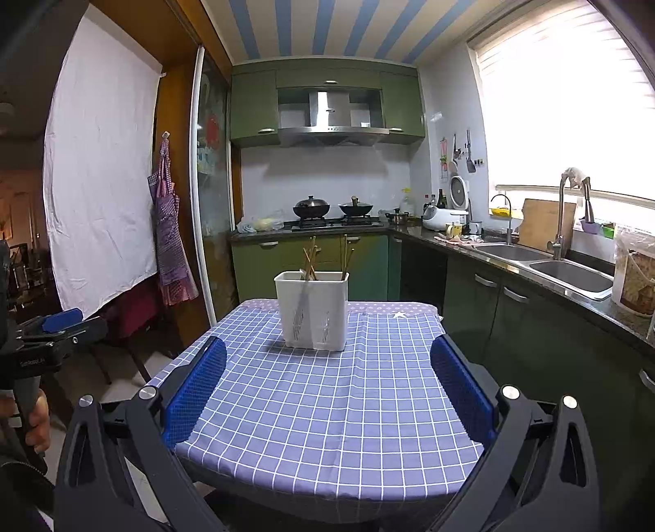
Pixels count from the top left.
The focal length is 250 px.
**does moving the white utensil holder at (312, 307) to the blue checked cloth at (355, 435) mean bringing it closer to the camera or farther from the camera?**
Closer.

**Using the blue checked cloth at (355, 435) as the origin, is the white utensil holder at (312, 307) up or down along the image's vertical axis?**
Up.

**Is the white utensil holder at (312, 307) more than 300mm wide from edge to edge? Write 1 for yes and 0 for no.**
0

